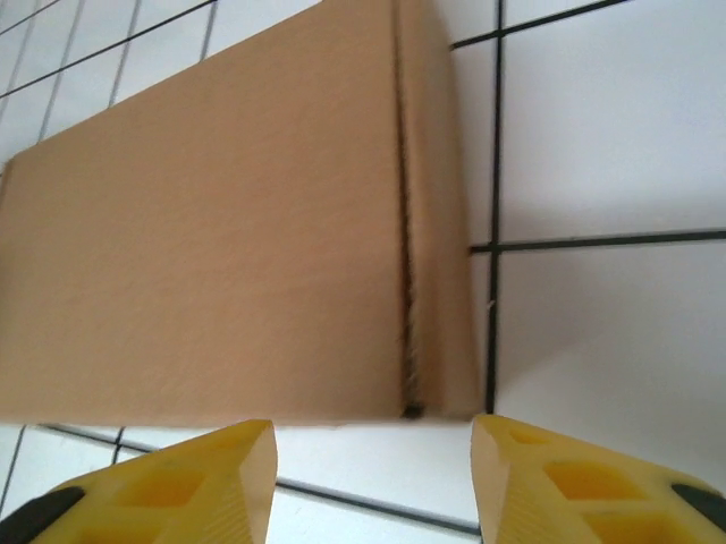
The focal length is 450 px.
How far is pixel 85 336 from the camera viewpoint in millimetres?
197

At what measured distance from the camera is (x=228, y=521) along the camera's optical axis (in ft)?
0.216

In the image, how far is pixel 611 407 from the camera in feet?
0.461

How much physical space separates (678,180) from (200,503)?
0.167 m

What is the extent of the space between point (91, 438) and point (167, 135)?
0.176 meters

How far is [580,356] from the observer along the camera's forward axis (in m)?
0.148

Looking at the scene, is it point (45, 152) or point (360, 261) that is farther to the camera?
point (45, 152)

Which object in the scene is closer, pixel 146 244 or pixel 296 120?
pixel 296 120

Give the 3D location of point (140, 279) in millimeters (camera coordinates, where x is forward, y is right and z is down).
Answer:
(188, -94, 1)

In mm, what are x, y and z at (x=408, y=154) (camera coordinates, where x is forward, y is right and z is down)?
(139, 14, -38)

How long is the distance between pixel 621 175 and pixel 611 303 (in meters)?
0.047

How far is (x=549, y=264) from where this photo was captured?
0.161 metres

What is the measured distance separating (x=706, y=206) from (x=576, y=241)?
3.9 cm

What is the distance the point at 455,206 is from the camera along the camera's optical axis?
0.544 feet

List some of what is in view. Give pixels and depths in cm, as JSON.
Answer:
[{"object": "box", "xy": [228, 251], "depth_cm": 16.7}]

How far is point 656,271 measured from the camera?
14.5 cm

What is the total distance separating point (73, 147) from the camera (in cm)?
25.0

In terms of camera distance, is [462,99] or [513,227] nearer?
[513,227]
